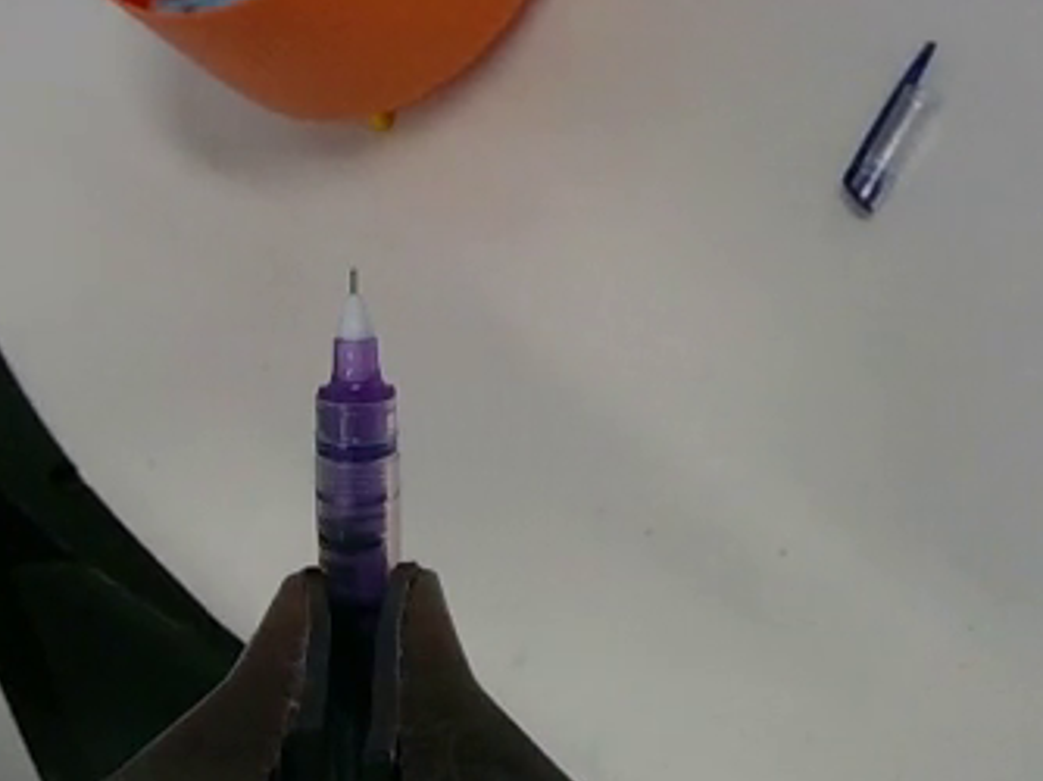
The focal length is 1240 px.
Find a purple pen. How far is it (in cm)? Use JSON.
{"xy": [354, 407], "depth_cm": 13.7}
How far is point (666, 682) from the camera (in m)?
0.333
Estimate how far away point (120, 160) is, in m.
0.502
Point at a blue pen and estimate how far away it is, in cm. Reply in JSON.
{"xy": [866, 179], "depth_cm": 33.8}
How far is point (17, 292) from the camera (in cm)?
51.3
